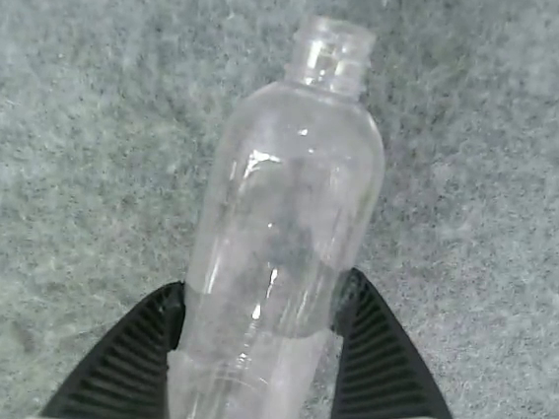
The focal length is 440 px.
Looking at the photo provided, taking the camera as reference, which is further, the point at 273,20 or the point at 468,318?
the point at 468,318

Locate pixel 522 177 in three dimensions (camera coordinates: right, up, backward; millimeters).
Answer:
(98, 13, -181)

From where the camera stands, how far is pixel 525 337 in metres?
0.196

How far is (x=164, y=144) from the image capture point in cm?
16.4

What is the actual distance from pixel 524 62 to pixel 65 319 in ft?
0.665

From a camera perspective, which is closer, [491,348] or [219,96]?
[219,96]

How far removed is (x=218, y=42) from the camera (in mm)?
159

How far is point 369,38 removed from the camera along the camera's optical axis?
0.163 meters

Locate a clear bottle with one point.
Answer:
[283,230]

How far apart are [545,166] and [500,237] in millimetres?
33

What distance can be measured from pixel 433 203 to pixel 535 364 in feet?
0.298

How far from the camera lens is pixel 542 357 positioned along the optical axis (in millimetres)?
198

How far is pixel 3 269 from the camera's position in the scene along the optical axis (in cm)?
16.8

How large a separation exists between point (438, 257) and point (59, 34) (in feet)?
0.543

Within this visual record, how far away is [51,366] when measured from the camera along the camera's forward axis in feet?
0.579

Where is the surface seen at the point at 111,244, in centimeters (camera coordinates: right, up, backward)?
(-6.4, -1.4, -16.9)

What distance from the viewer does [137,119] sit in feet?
0.529
